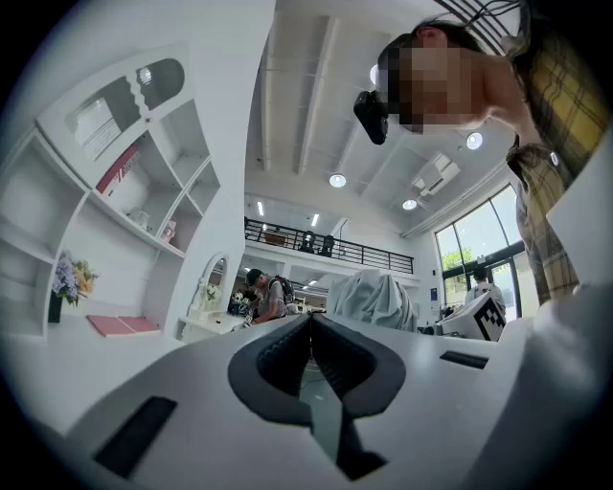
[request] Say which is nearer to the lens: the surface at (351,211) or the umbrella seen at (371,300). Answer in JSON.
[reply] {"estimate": "umbrella seen at (371,300)"}
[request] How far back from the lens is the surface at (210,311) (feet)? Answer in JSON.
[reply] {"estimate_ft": 4.4}
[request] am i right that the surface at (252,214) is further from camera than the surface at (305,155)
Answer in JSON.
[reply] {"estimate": true}
